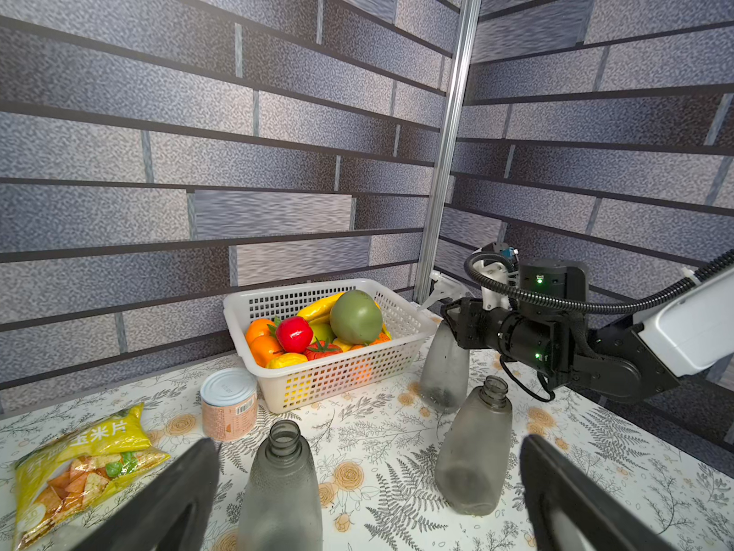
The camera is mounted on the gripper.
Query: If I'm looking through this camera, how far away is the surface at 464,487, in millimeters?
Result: Somewhere near 375 mm.
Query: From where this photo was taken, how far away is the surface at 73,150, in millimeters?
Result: Roughly 420 mm.
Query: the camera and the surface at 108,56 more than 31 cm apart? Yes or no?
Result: Yes
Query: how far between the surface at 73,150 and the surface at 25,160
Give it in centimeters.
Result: Roughly 5.0 cm in a straight line.
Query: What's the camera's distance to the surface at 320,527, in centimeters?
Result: The depth is 29.3 cm.
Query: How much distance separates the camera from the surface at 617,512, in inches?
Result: The surface at 617,512 sits about 2.5 in away.
